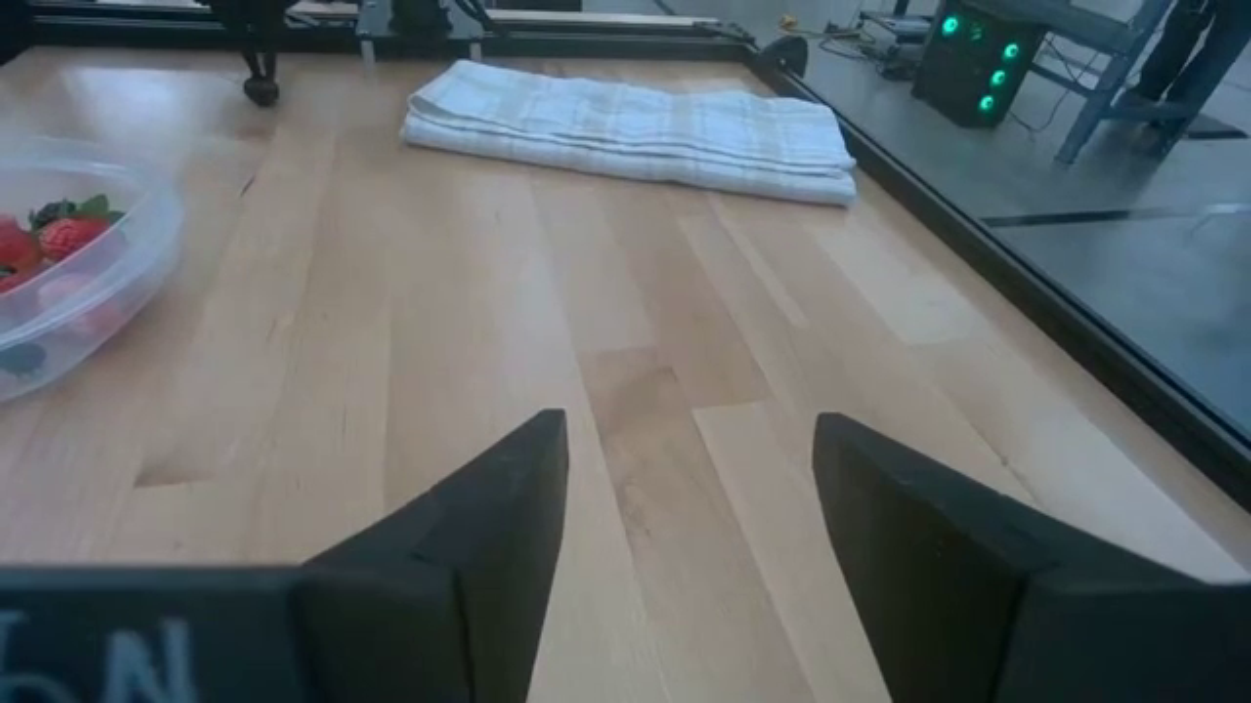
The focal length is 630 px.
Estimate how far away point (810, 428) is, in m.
0.303
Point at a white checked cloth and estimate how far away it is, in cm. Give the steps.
Position in the image: (735, 143)
Endpoints: (409, 98), (849, 157)
Apparent size = sqrt((849 - 409)^2 + (157 - 98)^2) = 444 px
True size: about 35.2 cm
Distance = focal length * true size / apparent size = 630 * 35.2 / 444 = 49.9 cm
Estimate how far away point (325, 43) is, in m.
0.637
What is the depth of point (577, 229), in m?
0.422
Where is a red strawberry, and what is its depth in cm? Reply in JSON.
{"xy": [67, 235], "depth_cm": 29.7}
